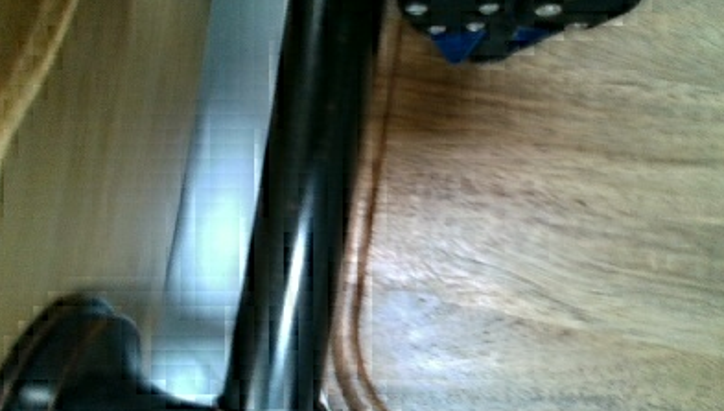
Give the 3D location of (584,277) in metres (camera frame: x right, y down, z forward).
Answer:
(0.073, 0.024, 0.188)

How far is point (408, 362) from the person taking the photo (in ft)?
0.616

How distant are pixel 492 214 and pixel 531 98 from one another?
0.041 metres

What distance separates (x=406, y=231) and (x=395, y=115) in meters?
0.039

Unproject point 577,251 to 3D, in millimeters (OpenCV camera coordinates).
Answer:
(71, 15, 188)

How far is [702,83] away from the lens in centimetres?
18.9

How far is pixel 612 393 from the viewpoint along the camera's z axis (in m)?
0.186

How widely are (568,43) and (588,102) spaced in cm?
2.1

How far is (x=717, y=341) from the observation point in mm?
186

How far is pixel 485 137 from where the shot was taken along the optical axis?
0.190 m

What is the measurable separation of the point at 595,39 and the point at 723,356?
0.112m

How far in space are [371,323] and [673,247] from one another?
0.335 ft

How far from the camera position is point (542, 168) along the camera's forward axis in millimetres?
190

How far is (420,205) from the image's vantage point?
19.0 centimetres

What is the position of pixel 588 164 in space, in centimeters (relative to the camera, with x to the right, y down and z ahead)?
(7.5, -1.3, 18.9)

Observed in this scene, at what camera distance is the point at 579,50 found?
190 mm

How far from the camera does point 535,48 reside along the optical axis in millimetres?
190

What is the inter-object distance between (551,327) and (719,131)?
3.36 inches
